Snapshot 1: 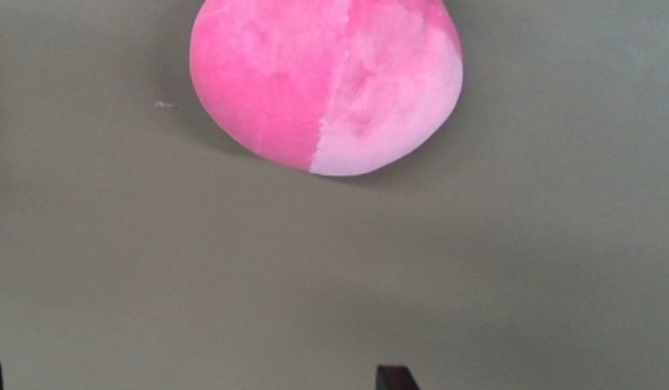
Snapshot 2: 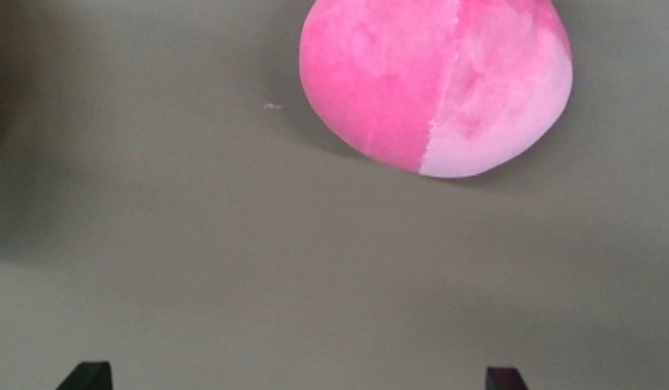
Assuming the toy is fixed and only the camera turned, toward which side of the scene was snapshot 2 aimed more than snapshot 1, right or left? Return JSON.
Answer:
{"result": "left"}
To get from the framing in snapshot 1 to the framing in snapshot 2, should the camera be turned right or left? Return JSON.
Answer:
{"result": "left"}
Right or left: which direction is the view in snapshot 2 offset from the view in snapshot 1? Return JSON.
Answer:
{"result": "left"}
